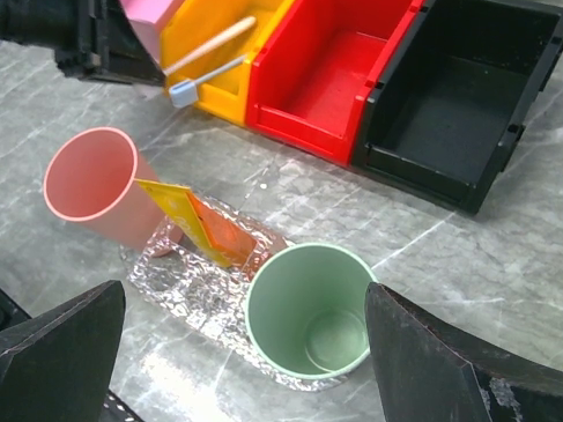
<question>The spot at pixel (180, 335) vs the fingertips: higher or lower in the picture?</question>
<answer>lower</answer>
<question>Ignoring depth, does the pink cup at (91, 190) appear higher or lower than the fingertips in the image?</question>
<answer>higher</answer>
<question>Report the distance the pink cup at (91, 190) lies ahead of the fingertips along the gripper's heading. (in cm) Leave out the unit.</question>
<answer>22.2</answer>
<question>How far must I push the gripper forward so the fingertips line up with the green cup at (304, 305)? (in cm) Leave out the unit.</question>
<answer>11.5</answer>
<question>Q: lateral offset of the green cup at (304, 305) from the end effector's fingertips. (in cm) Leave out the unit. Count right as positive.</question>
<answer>4.3</answer>
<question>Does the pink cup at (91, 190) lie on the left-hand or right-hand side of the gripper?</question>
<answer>left</answer>
